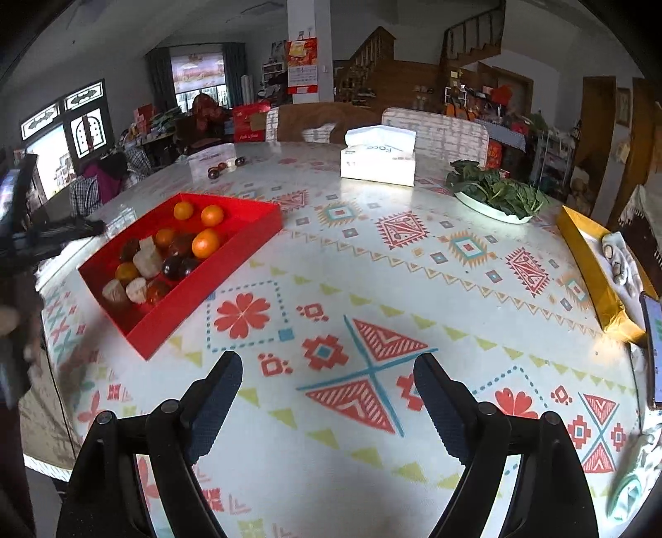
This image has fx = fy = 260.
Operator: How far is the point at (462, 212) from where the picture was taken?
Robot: Looks like 359 mm.
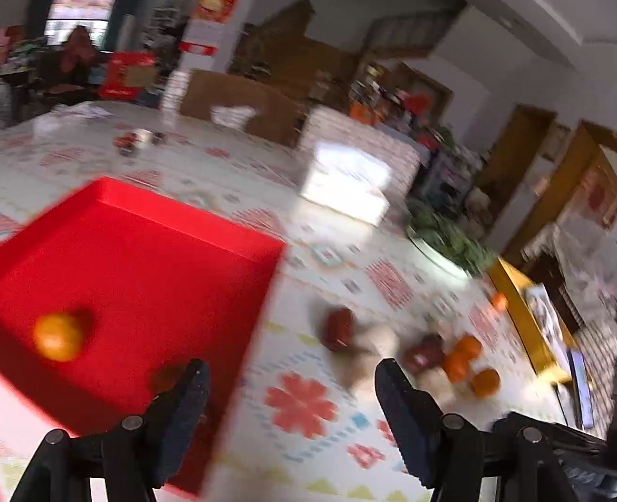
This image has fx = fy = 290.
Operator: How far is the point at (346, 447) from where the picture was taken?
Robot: Looks like 174 mm.
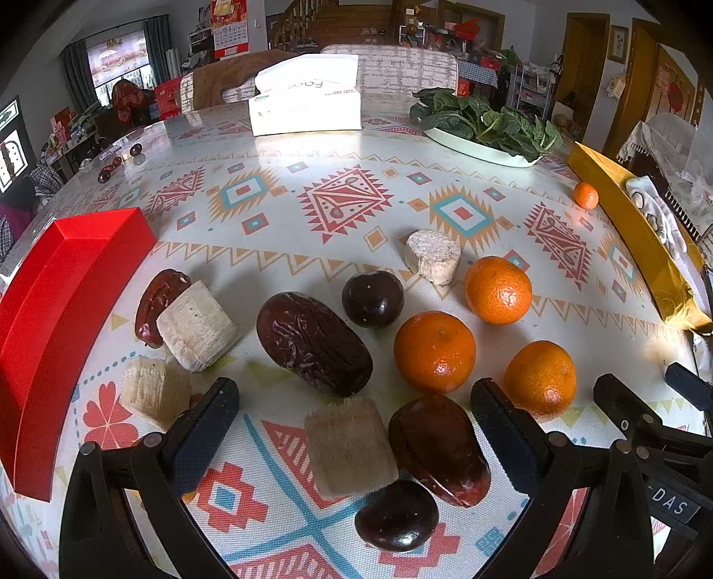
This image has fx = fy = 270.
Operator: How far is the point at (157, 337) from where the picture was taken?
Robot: Looks like 112 mm.
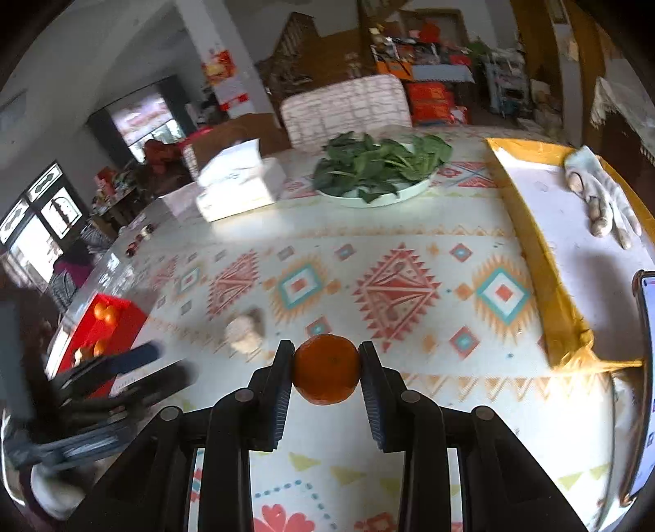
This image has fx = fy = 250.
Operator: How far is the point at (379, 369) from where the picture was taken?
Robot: Looks like 92 mm.
